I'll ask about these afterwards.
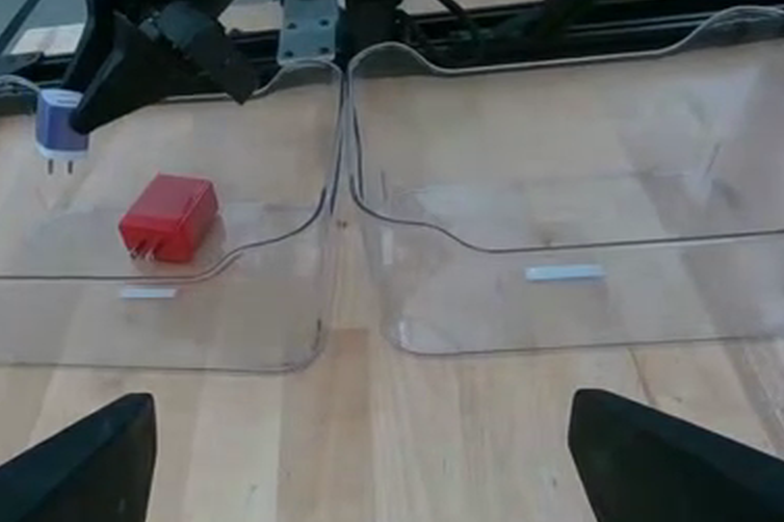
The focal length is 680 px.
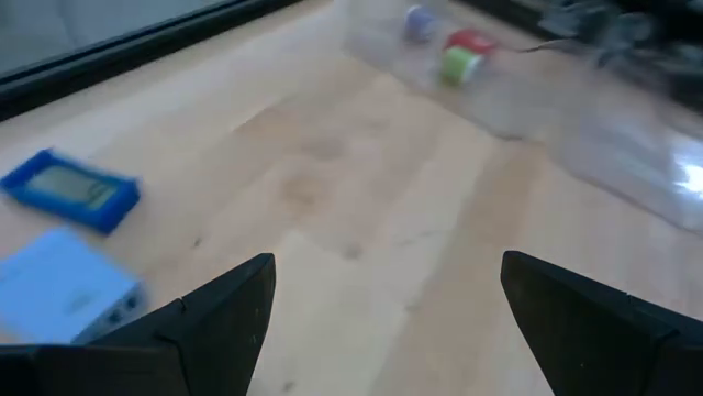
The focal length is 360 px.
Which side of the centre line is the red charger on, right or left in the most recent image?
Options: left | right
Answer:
right
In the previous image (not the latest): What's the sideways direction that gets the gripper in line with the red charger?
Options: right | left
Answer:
left
